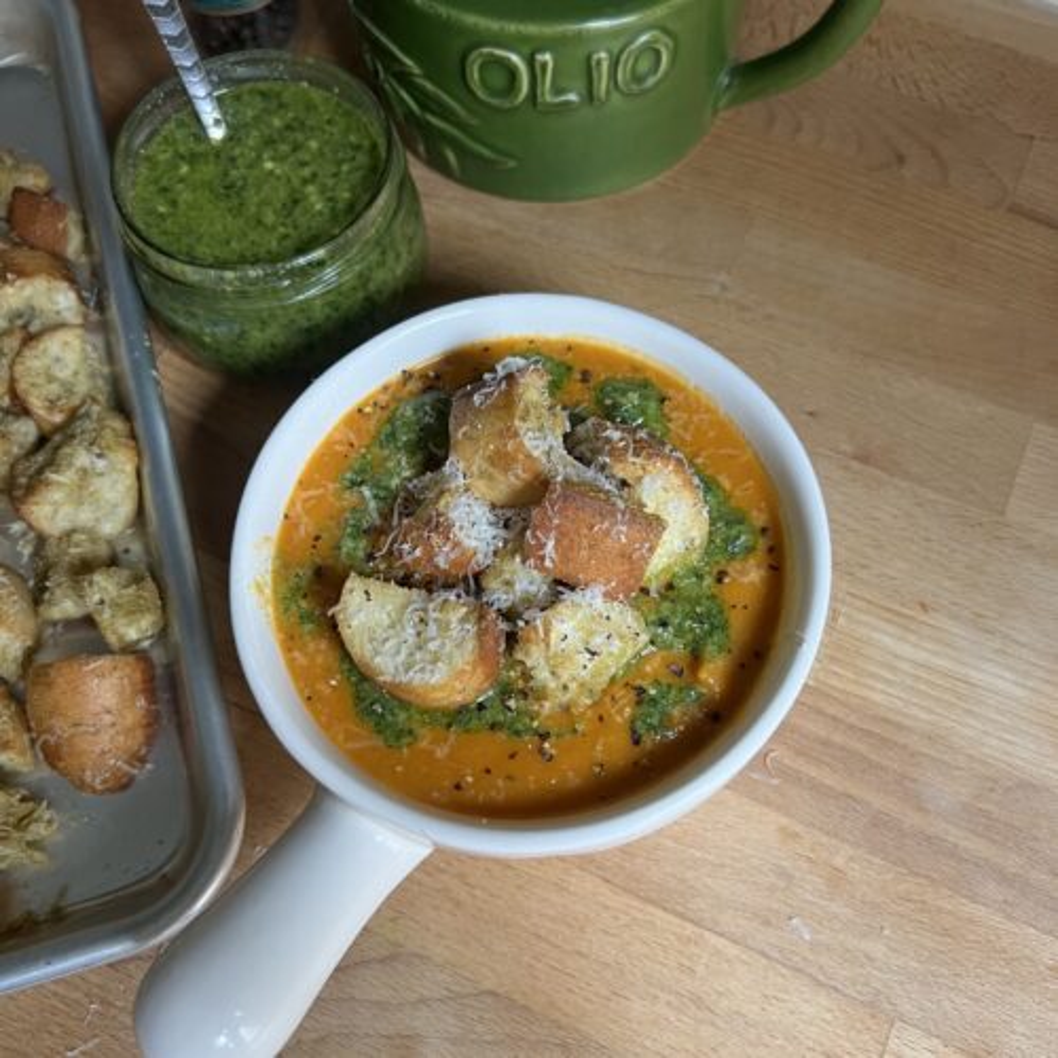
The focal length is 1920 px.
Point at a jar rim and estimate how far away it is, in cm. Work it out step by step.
Position in the image: (233, 77)
Edge pixels: (115, 199), (392, 125)
Size in pixels = √((392 − 115)² + (199 − 125)²) = 287 px
Physical size ≈ 7.5 cm
Distance from the camera = focal length × physical size / size in pixels = 1920 × 7.5 / 287 = 50.2 cm
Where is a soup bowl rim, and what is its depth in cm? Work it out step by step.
Position in the image: (426, 350)
Edge pixels: (231, 566), (828, 570)
Size in pixels = √((828 − 231)² + (570 − 566)²) = 597 px
Physical size ≈ 13.7 cm
Distance from the camera = focal length × physical size / size in pixels = 1920 × 13.7 / 597 = 44.1 cm
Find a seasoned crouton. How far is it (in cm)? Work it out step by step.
Position in the image: (420, 642)
Edge pixels: (335, 608), (498, 673)
Size in pixels = √((498 − 335)² + (673 − 608)²) = 175 px
Physical size ≈ 3.9 cm
Distance from the camera = focal length × physical size / size in pixels = 1920 × 3.9 / 175 = 42.8 cm
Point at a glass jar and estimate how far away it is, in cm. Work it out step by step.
Position in the image: (297, 284)
Edge pixels: (208, 64), (335, 356)
Size in pixels = √((335 − 208)² + (356 − 64)²) = 318 px
Physical size ≈ 8.1 cm
Distance from the camera = focal length × physical size / size in pixels = 1920 × 8.1 / 318 = 48.9 cm
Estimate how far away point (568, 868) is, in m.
0.460
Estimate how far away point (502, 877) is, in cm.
46.0
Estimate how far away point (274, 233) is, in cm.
49.1
